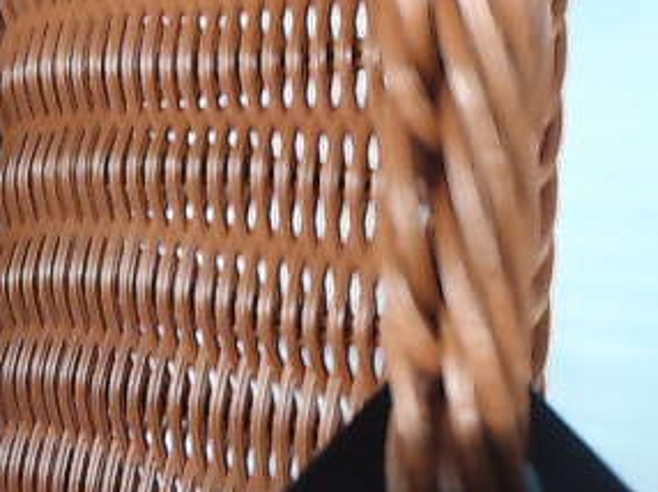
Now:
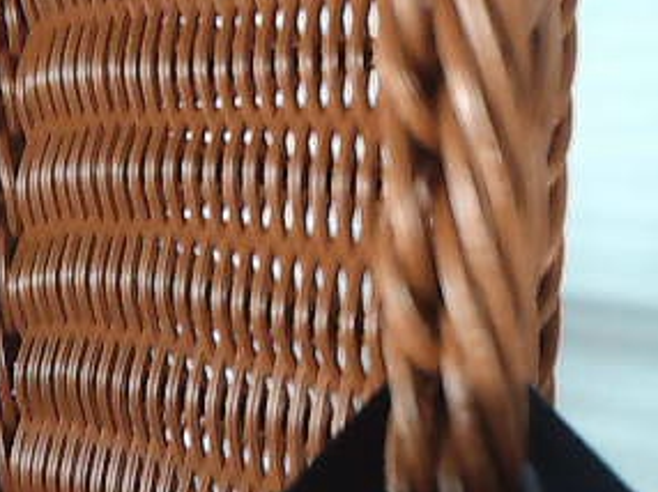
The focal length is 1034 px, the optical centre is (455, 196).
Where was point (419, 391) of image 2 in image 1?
moved
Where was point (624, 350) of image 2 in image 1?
hidden
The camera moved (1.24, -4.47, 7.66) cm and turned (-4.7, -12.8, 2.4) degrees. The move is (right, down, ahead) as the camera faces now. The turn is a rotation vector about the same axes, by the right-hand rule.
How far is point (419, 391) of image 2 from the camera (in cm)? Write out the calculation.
In image 1: it moved, so can't triangulate
Depth: about 10.0 cm
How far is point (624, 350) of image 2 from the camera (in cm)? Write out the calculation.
In image 1: hidden, so can't triangulate
Depth: about 27.6 cm
